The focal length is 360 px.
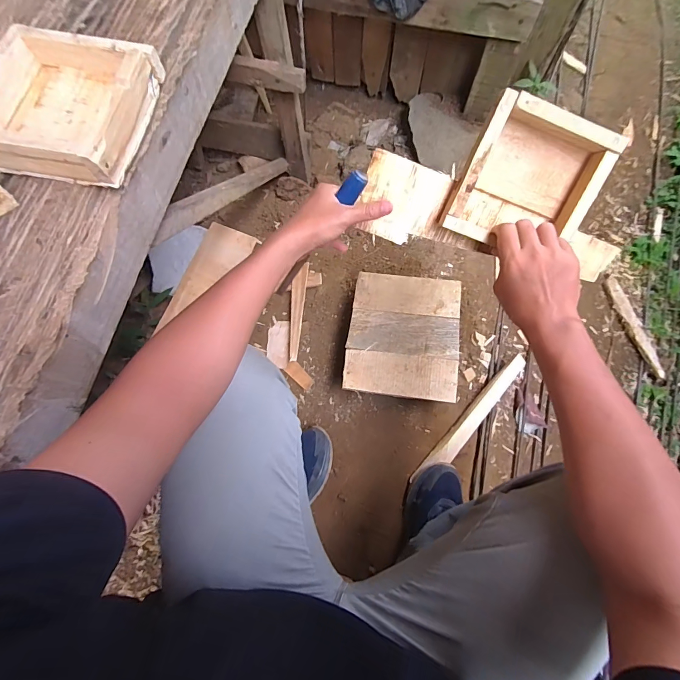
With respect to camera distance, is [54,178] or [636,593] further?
[54,178]

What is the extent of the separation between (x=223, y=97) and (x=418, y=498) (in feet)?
4.190

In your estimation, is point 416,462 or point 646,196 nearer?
point 416,462

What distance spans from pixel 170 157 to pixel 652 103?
160.7 cm

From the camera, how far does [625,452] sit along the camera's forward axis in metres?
0.304

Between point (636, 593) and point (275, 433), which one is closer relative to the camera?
point (636, 593)

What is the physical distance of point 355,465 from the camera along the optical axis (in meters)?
0.779

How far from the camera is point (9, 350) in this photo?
0.310 meters

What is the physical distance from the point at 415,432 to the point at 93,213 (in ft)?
2.235

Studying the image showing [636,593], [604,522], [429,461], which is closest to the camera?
[636,593]

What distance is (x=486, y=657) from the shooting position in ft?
1.209

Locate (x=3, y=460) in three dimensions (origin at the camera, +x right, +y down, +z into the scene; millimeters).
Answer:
(-272, 97, 293)

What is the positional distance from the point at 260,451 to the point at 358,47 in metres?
1.214

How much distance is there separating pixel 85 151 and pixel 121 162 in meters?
0.033

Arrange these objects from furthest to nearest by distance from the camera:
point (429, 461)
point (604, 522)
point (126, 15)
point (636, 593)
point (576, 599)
point (429, 461) → point (126, 15) → point (576, 599) → point (604, 522) → point (636, 593)

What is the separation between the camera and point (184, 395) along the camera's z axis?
338 millimetres

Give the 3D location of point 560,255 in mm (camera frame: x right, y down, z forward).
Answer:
(237, -90, 390)

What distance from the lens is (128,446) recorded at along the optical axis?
0.966 feet

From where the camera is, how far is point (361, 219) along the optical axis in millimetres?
441

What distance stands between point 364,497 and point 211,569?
0.403 metres

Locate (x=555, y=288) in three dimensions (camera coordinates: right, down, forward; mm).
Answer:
(233, -56, 393)

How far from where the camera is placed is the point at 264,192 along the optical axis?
42.72 inches

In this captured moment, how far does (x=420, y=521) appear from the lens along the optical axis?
0.700m
